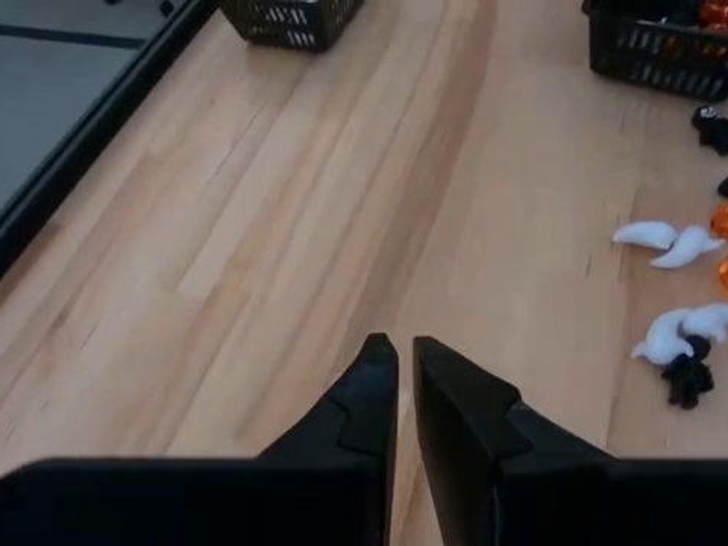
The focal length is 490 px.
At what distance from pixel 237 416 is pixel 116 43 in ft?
8.093

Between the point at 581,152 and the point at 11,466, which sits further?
the point at 581,152

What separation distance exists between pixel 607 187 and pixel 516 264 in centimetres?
7.9

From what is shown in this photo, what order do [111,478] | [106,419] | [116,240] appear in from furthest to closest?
[116,240] → [106,419] → [111,478]

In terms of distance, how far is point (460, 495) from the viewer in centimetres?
7.5

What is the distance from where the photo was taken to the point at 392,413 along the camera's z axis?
73 millimetres

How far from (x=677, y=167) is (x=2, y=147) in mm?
2326

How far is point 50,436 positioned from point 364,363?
10.30 inches

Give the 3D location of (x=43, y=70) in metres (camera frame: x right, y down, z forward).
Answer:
(-1.415, -0.894, 2.173)

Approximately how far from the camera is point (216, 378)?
0.273 m

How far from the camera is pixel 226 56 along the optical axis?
434mm

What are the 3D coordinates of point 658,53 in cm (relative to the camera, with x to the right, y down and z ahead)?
(18.5, -13.7, 30.3)

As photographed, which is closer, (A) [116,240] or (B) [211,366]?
(B) [211,366]

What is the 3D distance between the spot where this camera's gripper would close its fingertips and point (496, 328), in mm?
163

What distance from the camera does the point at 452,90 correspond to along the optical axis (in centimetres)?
36.4

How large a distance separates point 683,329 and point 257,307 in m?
0.228

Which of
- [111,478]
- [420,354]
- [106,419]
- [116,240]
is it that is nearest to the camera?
[111,478]

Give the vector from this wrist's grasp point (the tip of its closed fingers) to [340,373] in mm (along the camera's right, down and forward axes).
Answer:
(-24, 34, 153)

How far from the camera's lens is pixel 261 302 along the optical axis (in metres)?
0.294

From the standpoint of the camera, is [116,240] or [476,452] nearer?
[476,452]

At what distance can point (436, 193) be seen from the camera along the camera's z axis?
31.5 cm

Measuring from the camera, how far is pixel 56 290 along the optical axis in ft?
1.070

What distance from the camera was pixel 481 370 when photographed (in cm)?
8.6

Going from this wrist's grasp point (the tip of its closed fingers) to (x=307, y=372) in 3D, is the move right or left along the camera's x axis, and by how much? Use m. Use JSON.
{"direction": "left", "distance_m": 0.042}

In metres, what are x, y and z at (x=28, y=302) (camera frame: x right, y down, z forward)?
(-0.222, 0.020, 0.325)

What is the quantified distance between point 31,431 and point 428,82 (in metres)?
0.346

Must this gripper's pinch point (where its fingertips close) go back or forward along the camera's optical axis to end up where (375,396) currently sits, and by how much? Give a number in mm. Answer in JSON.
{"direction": "back", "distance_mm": 34}
